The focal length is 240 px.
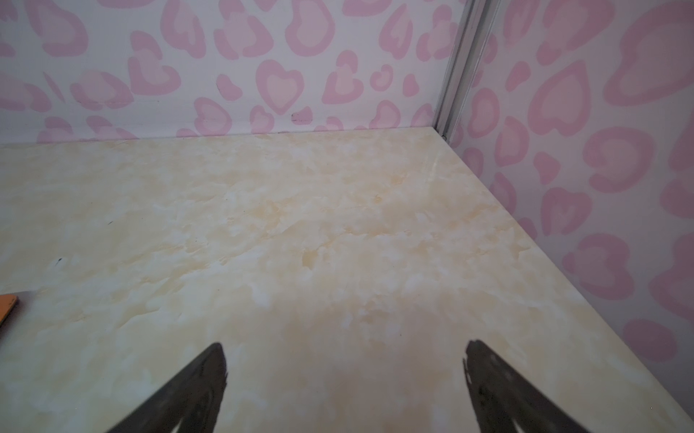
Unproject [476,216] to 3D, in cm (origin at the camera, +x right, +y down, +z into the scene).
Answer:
(15.4, -0.1, 28.3)

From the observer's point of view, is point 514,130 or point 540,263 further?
point 514,130

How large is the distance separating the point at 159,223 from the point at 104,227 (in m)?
0.051

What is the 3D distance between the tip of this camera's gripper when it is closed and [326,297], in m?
0.113

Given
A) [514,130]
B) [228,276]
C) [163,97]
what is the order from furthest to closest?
[163,97]
[514,130]
[228,276]

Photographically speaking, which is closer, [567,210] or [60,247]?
[60,247]

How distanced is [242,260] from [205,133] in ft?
0.942

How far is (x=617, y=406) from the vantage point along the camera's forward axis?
16.2 cm

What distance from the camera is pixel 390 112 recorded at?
446 millimetres

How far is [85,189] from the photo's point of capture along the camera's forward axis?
28.2cm

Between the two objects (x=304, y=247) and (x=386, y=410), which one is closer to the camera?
(x=386, y=410)

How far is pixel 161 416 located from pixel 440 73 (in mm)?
501

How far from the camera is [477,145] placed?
40.9 centimetres

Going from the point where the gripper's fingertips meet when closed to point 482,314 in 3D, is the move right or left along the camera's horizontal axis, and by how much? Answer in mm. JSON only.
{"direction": "right", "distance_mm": 116}

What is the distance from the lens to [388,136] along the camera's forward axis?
40.6 cm

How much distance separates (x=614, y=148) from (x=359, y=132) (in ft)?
0.992

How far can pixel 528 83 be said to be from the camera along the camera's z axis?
1.030 ft

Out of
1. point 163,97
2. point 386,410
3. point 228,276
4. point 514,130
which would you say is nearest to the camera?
point 386,410

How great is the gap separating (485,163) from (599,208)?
165 mm

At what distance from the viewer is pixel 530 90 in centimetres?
31.2

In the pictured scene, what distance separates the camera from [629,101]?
0.222 meters

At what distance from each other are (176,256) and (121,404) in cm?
10.8

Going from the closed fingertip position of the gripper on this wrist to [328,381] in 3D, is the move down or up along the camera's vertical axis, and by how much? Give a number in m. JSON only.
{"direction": "down", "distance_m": 0.054}

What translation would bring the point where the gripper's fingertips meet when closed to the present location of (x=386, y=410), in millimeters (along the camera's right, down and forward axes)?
(28, 65, 60)

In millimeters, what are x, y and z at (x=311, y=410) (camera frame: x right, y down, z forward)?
(-21, 114, 152)

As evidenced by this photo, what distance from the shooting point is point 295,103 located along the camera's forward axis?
0.407m

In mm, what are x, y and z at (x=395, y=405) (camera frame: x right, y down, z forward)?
(33, 114, 157)
